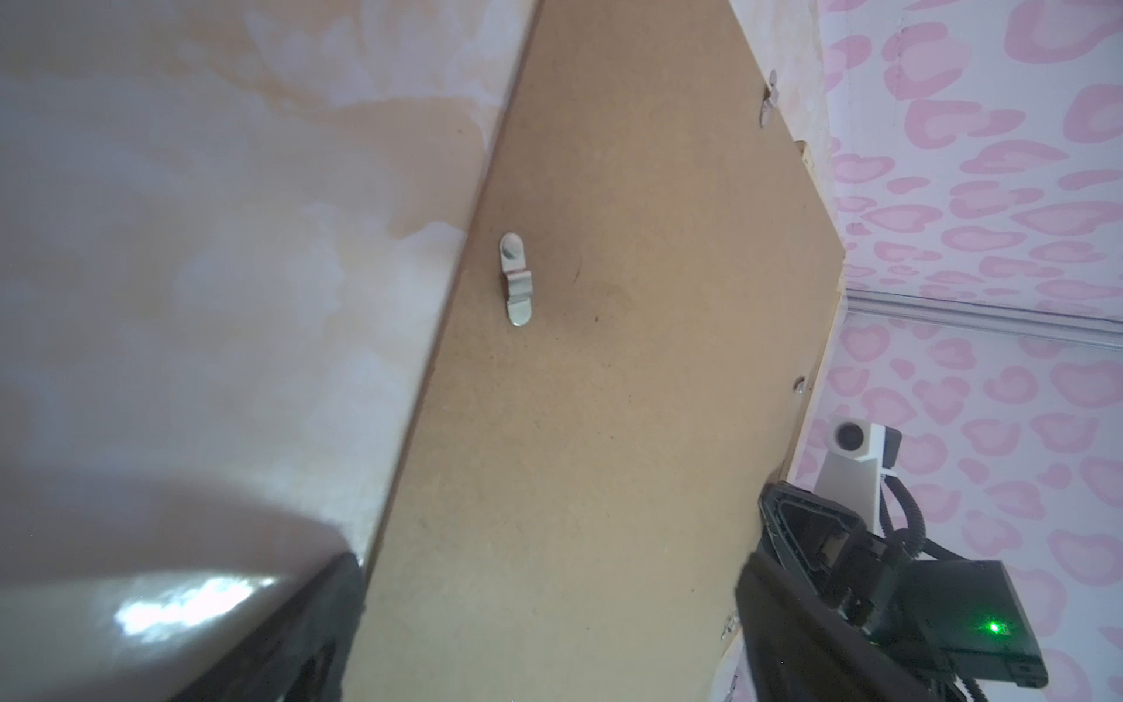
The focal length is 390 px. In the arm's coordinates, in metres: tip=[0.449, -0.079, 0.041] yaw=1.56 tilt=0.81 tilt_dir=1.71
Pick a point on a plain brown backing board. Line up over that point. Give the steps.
Plain brown backing board: pixel (608, 366)
Where the gripper would land: (464, 509)
Gap right in the image ≈ 0.068 m
Gap up in the image ≈ 0.022 m
Image right, in the arm's axes = (cos(yaw), sin(yaw)) = (cos(1.56), sin(1.56)) = (0.011, 1.000)
Image up, in the arm's axes = (-sin(yaw), cos(yaw)) = (-1.000, 0.011)
Move = gap right × image right + gap up × image up = 0.068 × (0.011, 1.000) + 0.022 × (-1.000, 0.011) = (-0.021, 0.068) m
Target = tip + move = (0.449, -0.079) + (-0.021, 0.068) = (0.428, -0.011) m
Distance to move = √((-0.021)² + 0.068²) = 0.071 m
Lined up before moving (within 0.02 m)? 0.071 ≥ 0.02, so no
